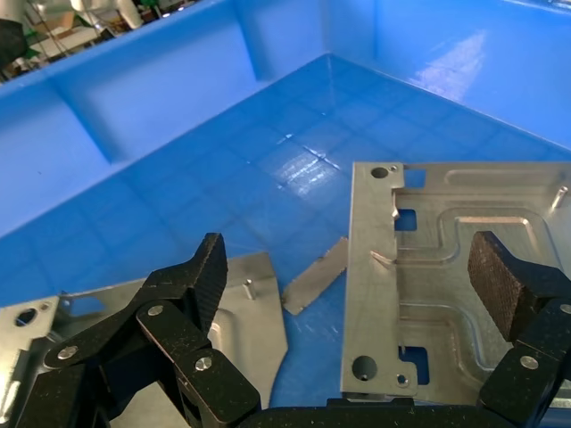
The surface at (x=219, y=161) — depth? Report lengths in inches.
14.0 in
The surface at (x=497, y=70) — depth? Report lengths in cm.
30.1 cm
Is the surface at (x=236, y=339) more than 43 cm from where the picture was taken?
No
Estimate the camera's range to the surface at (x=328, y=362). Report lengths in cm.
21.7 cm
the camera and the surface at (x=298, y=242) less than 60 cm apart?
Yes
